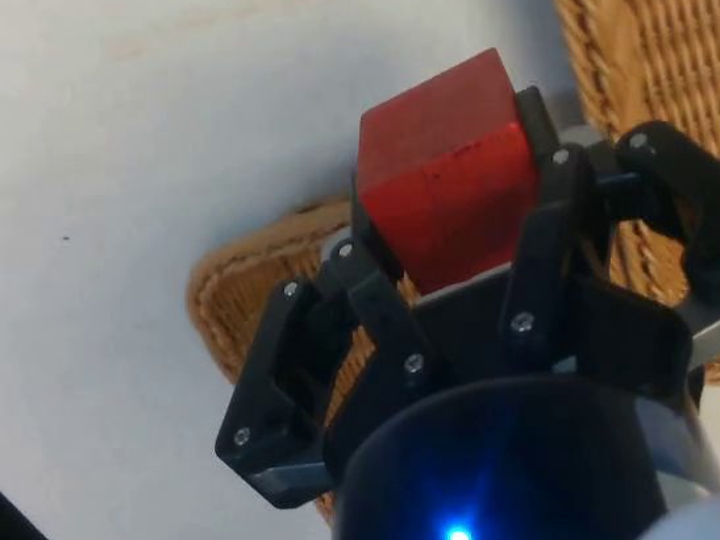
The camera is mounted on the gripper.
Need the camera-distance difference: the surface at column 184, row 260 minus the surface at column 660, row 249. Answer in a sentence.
The distance from the camera to the surface at column 184, row 260 minus the distance to the surface at column 660, row 249 comes out to 8.2 cm.
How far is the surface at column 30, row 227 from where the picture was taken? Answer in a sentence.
The surface at column 30, row 227 is at a depth of 43.3 cm.
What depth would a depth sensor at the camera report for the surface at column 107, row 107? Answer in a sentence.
The picture puts the surface at column 107, row 107 at a depth of 38.8 cm.
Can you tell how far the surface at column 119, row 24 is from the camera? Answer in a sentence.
The depth of the surface at column 119, row 24 is 36.3 cm.
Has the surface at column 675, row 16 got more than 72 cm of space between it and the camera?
no
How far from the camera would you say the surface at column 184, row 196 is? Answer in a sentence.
In this image, the depth of the surface at column 184, row 196 is roughly 41.8 cm.
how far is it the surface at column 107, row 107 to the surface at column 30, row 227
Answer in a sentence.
The distance from the surface at column 107, row 107 to the surface at column 30, row 227 is 9.0 cm.
